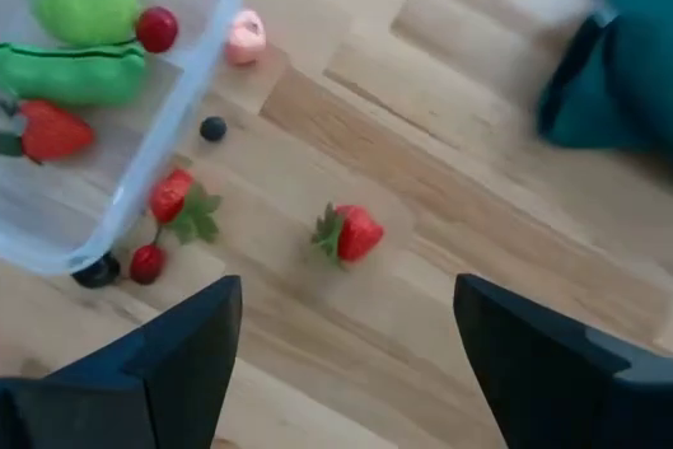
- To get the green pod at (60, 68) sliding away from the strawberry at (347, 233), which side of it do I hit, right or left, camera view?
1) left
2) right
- 2
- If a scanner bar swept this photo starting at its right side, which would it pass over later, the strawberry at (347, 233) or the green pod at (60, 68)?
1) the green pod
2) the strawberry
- 1
